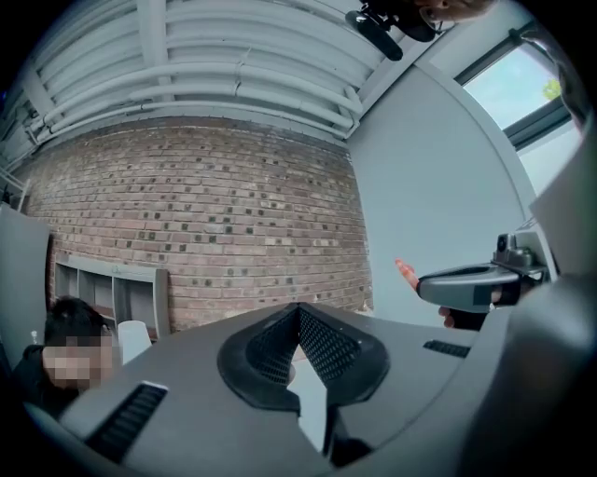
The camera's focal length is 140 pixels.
<question>Tell me how far into the scene the spot at (177,154) sits, measured from the camera. In cm, please.</question>
<answer>69.2</answer>
<question>Which is more close to camera, the spot at (212,262) or the spot at (342,206)?</question>
<answer>spot at (212,262)</answer>
<question>Is the spot at (264,145) or is the spot at (182,191) the farther one from the camera?</question>
<answer>spot at (264,145)</answer>
<question>I need the actual distance from the spot at (264,145) to the spot at (177,154), not the on-screen one. In cm, please.</question>
<answer>62.4</answer>
<question>How far does the spot at (385,309) lie from the point of view of this shot? In cm, please.</question>
<answer>90.3</answer>
<question>If I'm looking through this camera, how far away is the spot at (195,181)? In cm, please.</question>
<answer>71.3</answer>
<question>how far is it the spot at (212,262) to the spot at (385,309)
In cm, please.</question>
<answer>122.4</answer>
